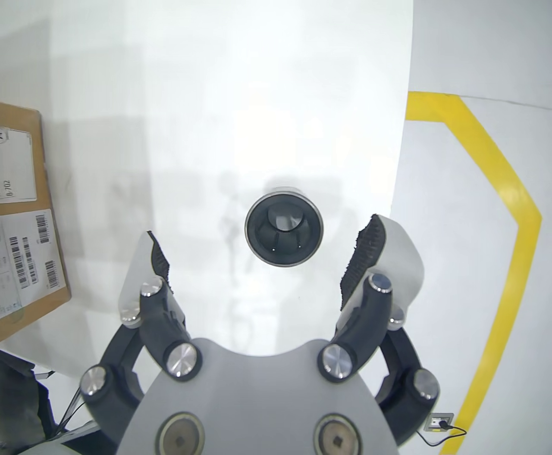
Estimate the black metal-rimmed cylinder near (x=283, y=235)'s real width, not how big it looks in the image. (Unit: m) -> 0.049 metres
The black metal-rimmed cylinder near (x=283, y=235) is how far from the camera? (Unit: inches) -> 5.4 inches
